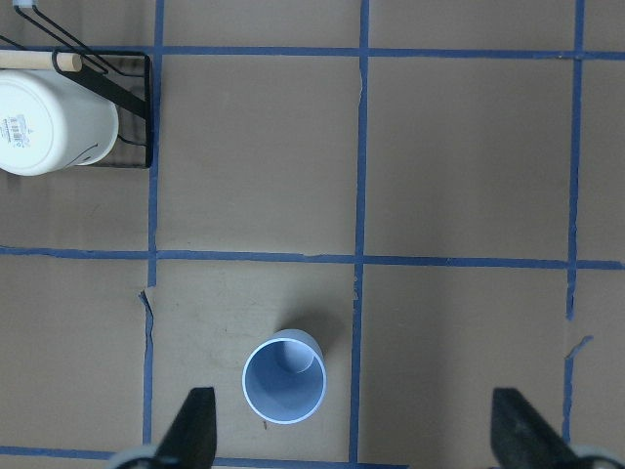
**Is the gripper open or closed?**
It is open.

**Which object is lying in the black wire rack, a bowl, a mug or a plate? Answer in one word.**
Mug

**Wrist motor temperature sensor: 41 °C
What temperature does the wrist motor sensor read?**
The wrist motor sensor reads 41 °C.

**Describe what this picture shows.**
A light blue cup stands on a brownish-grey surface marked with a grid of blue tape, with a white mug lying in a black wire rack at the upper left and two dark gripper fingers at the bottom edge.

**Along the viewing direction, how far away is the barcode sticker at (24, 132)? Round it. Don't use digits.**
Thirty-eight centimetres.

